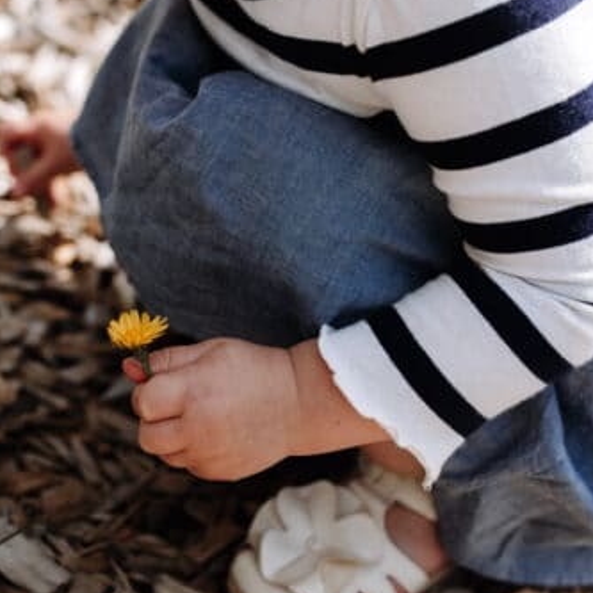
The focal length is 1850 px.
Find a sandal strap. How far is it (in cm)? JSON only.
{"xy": [399, 490], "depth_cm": 70.1}
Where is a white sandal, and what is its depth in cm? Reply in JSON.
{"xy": [330, 560], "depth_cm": 68.8}
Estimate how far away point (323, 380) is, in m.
0.62
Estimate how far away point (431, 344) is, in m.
0.60
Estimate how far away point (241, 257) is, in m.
0.64
